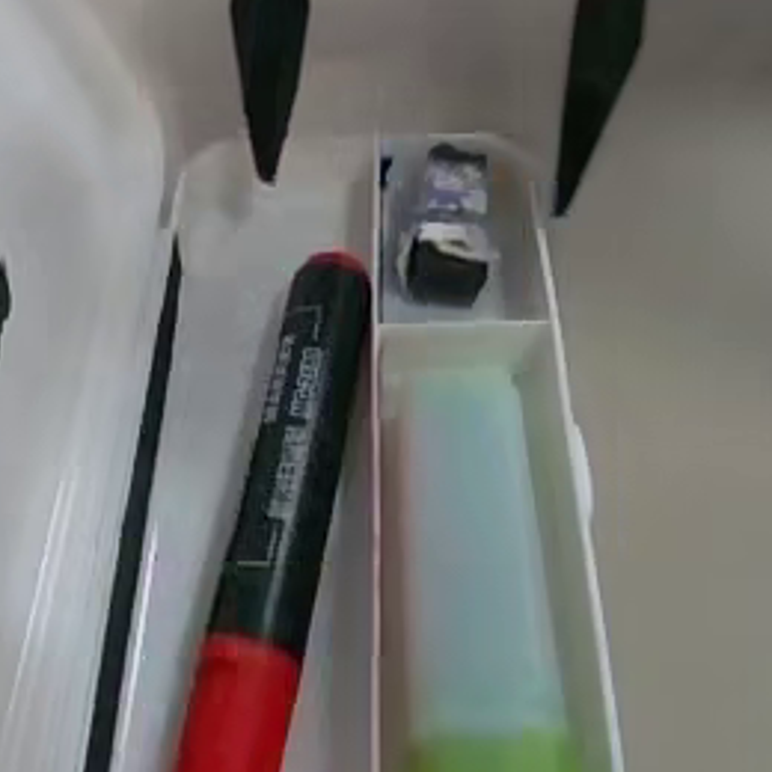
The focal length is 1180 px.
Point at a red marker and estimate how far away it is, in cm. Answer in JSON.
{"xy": [244, 696], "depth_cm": 19.4}
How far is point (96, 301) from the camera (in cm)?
24.6
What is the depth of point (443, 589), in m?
0.210
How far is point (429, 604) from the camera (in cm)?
20.9
